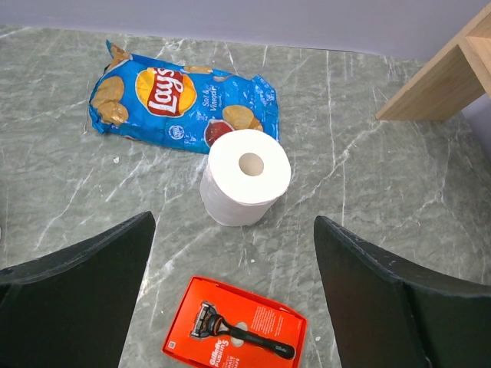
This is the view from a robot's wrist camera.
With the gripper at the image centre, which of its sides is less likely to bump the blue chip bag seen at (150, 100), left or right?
right
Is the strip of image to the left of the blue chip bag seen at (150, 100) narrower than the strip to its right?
yes
